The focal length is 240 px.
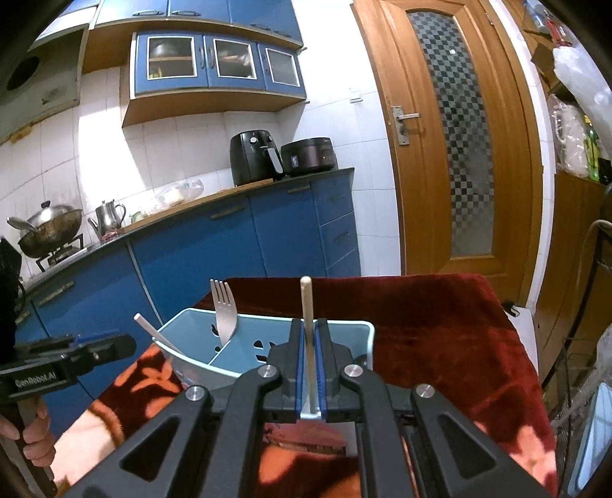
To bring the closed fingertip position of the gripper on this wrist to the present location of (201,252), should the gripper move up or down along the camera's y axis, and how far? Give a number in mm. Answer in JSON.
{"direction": "up", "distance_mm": 83}

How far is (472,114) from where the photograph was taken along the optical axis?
0.69 meters

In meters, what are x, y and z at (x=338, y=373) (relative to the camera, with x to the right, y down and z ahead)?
(0.012, 0.040, 0.081)

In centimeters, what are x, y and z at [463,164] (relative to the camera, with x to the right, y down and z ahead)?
(70.1, -45.3, 80.8)

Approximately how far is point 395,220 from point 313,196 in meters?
0.55

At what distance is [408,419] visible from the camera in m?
0.06

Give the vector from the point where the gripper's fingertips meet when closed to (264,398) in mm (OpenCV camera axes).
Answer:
(-15, 8, -60)

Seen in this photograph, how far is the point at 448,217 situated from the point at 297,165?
842 mm

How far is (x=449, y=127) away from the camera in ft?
2.48

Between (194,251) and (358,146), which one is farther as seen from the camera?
(358,146)

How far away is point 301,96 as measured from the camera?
1229 mm

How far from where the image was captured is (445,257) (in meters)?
1.00

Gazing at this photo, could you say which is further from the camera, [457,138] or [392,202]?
[392,202]

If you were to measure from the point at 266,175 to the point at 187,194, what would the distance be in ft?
1.34

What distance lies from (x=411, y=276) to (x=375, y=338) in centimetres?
17.8

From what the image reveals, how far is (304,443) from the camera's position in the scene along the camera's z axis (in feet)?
0.51

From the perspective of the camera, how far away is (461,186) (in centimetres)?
85.2

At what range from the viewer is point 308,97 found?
49.82 inches

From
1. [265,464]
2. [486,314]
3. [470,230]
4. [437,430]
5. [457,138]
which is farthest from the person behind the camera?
[470,230]

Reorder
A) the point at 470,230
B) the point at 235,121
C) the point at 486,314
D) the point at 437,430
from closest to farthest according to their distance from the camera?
the point at 437,430 < the point at 486,314 < the point at 470,230 < the point at 235,121

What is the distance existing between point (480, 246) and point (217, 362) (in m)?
1.22

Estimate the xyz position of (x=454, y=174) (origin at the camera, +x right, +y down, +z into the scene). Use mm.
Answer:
(661, -408, 841)

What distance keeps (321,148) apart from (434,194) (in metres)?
0.67

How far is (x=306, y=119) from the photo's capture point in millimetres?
1354

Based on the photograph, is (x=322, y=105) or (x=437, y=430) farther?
(x=322, y=105)

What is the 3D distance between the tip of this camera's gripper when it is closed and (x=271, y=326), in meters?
0.07

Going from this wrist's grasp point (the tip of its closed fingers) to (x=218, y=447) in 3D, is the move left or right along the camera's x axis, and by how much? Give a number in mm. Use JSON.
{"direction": "left", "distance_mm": 23}
